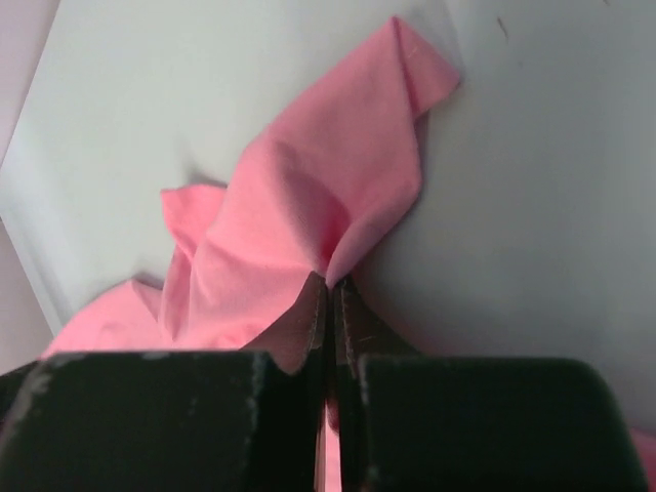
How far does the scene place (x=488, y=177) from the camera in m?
0.112

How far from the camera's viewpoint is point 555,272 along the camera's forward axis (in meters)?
0.108

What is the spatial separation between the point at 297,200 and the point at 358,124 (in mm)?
33

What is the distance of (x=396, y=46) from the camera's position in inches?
4.60

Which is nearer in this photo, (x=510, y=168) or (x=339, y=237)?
(x=510, y=168)

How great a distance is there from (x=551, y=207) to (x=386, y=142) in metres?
0.052

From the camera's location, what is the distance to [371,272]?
0.480 feet

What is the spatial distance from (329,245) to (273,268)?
2.9 cm

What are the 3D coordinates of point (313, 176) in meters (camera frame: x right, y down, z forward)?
(-0.008, -0.019, 0.138)

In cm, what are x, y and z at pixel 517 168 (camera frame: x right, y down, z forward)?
(4.9, -1.7, 10.7)

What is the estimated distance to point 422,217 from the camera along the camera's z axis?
0.128 metres

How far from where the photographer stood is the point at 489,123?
0.357ft

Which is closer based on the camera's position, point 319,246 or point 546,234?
point 546,234

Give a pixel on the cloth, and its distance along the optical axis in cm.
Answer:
(309,196), 13.9 cm

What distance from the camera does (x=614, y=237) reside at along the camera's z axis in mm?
98

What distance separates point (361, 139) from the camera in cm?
13.2

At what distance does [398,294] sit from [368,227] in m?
0.029
